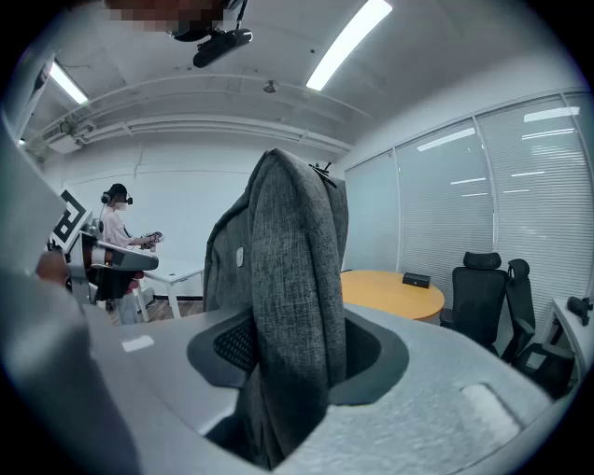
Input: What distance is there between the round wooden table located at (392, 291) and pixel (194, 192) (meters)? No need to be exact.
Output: 2.7 m
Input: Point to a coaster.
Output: I can't see the coaster here.
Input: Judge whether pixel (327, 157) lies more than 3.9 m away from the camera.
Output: no
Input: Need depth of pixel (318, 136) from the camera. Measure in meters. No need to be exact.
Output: 1.9 m
